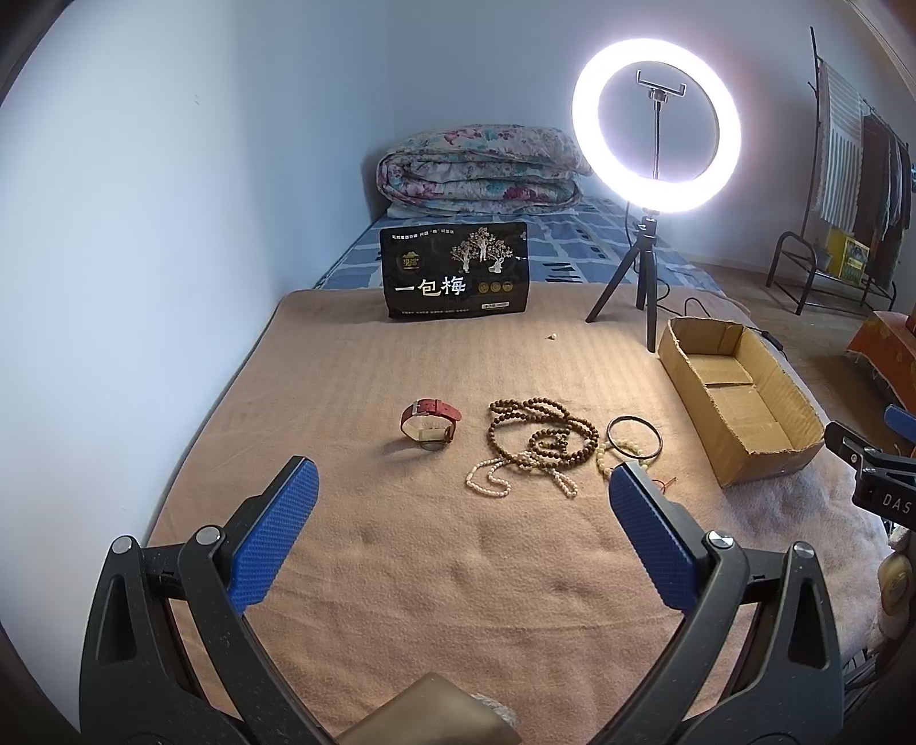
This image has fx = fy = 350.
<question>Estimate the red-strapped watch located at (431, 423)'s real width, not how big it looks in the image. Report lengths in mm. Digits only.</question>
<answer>63</answer>
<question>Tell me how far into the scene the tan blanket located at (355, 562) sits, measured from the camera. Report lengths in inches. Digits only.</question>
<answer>10.5</answer>
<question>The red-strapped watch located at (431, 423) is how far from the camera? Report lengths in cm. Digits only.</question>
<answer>34.8</answer>
